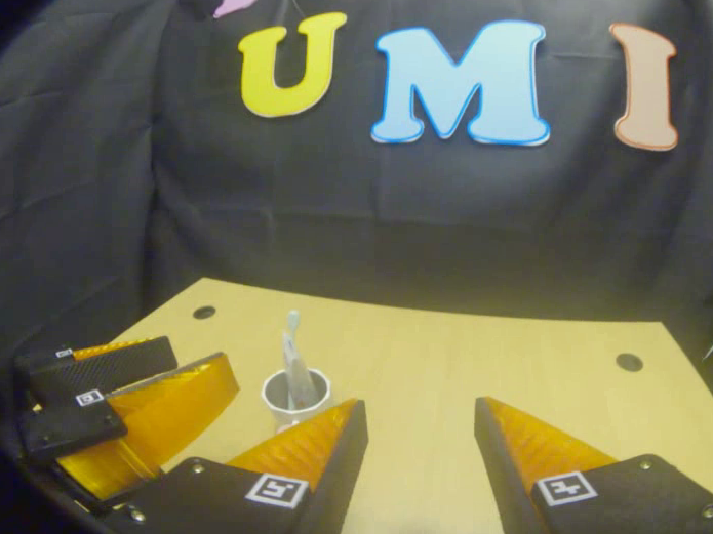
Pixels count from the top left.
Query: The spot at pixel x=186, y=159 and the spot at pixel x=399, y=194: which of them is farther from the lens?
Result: the spot at pixel x=186, y=159
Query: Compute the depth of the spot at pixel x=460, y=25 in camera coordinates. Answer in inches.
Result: 18.5in
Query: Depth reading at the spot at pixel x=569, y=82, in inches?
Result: 16.3in
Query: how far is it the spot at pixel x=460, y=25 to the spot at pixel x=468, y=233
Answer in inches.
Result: 19.9in
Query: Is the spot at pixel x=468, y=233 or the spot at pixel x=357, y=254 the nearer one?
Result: the spot at pixel x=468, y=233
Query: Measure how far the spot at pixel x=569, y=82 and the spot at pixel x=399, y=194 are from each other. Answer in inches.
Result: 16.8in
